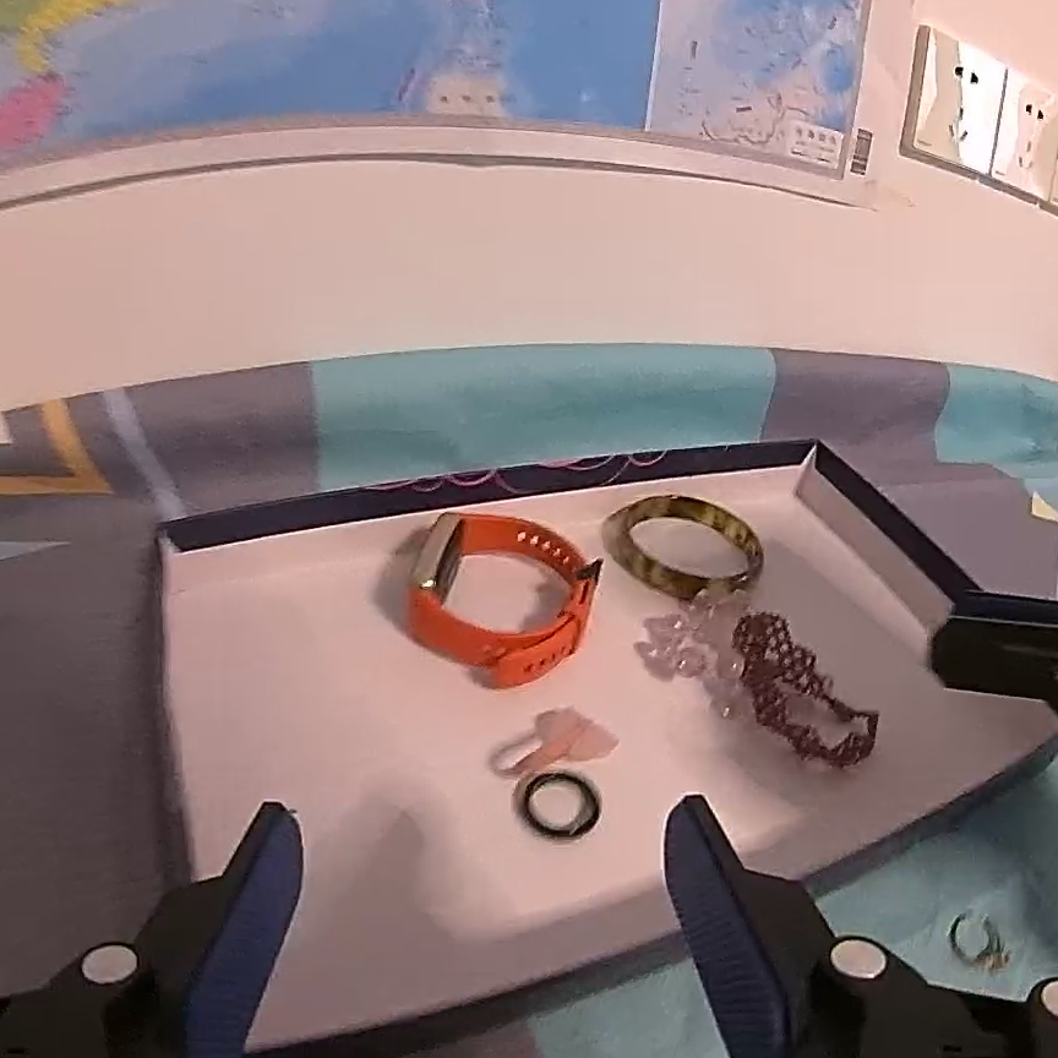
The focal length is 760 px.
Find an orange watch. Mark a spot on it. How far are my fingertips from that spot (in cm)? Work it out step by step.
Where the fingertips would meet: at (479, 818), depth ≈ 13.1 cm
Orange watch: at (513, 656), depth ≈ 22.9 cm
Forward = object depth - fingertip depth = 22.9 - 13.1 = 9.8 cm
Right of the fingertips ≈ 1.0 cm
Down from the fingertips ≈ -2.4 cm
Straight-line distance = √(forward² + right² + down²) = √(9.8² + 1.0² + (-2.4)²) = 10.1 cm
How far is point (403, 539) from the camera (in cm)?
28.5
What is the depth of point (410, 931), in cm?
17.6
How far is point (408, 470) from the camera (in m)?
0.353
